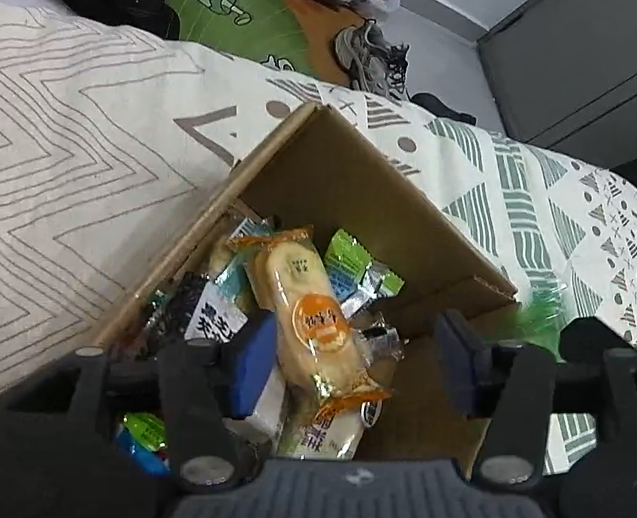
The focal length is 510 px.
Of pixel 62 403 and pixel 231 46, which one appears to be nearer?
pixel 62 403

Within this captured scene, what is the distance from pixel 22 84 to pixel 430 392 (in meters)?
0.275

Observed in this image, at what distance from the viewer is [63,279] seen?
0.727 feet

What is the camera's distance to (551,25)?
137.4 centimetres

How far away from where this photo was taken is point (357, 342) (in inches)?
9.81

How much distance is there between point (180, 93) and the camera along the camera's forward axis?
28.9cm

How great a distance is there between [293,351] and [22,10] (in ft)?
0.798

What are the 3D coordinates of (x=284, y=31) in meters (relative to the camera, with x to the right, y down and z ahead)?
(-0.081, -0.492, 1.035)

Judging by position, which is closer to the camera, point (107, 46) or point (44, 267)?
point (44, 267)

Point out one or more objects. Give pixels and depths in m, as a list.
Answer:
- small green packet [355, 259]: 0.274 m
- open cardboard box [363, 180]: 0.249 m
- long cracker pack [305, 311]: 0.234 m
- dark packet [199, 307]: 0.210 m

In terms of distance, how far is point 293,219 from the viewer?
286 mm

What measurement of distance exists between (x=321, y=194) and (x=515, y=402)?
0.199m

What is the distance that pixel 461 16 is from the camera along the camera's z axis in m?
1.473

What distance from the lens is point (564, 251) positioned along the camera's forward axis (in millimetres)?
489

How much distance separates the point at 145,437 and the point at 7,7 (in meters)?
0.242

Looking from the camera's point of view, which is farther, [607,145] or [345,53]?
[607,145]

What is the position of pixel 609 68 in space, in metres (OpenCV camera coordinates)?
(0.835, -0.529, 1.215)

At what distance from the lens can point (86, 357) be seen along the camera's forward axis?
0.094 metres
